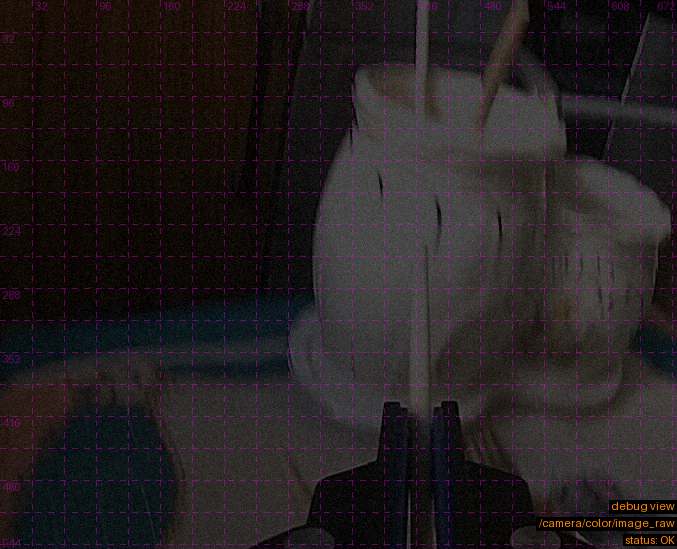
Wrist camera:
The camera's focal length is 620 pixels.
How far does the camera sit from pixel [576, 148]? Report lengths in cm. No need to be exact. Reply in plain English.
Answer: Pixel [576, 148] sits about 62 cm away.
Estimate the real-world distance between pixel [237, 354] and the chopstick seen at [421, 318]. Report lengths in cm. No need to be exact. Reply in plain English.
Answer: I get 17 cm.
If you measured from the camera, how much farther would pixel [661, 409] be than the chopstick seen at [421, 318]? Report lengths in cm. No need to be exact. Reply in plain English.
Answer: Close to 17 cm.
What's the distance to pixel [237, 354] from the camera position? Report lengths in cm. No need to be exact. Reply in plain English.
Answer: Roughly 31 cm.
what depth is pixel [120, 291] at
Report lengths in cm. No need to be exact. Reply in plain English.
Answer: Approximately 46 cm.
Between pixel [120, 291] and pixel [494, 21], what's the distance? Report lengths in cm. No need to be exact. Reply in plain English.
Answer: Roughly 38 cm in a straight line.
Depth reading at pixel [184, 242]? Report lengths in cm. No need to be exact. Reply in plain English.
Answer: Estimated at 47 cm.
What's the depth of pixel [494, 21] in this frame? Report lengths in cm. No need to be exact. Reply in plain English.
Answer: 49 cm or so.
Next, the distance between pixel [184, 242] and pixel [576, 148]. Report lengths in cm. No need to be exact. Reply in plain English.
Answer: 42 cm or so.
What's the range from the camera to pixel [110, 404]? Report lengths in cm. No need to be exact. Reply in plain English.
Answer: Roughly 26 cm from the viewpoint.
